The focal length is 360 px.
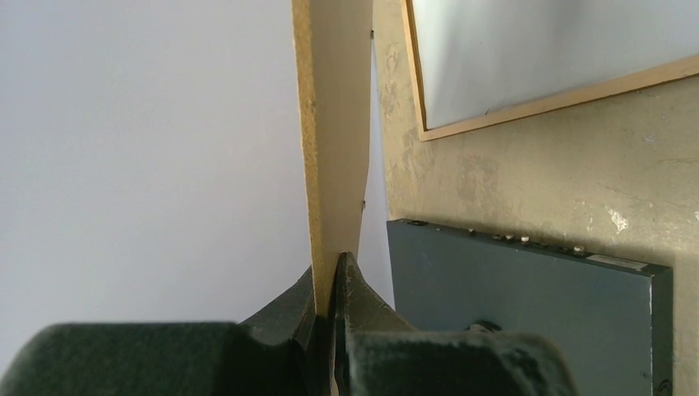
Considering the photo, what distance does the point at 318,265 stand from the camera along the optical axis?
0.096 meters

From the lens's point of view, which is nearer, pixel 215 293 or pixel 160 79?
pixel 160 79

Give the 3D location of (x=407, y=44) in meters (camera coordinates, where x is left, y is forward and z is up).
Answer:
(-0.092, 0.611, 0.272)

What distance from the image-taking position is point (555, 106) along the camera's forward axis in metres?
0.411

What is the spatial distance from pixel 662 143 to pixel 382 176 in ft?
1.637

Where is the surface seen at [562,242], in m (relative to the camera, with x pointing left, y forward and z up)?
(-0.255, 0.432, -0.050)

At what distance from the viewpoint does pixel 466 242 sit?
0.517 metres

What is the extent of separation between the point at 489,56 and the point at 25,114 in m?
0.675

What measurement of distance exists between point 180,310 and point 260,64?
472 millimetres

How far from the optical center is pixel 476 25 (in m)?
0.492

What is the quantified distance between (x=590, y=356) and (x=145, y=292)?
66.0 centimetres

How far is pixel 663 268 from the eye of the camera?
333mm

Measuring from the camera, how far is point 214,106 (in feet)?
2.055

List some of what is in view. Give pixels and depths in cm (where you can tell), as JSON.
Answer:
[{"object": "board", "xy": [334, 124]}, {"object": "desk", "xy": [536, 181], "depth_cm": 45.0}, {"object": "mat", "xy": [527, 305], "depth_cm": 43.8}]

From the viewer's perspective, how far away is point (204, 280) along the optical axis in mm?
649

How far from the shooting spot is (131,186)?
1.918ft

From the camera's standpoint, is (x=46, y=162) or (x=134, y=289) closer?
(x=46, y=162)

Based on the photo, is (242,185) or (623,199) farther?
(242,185)
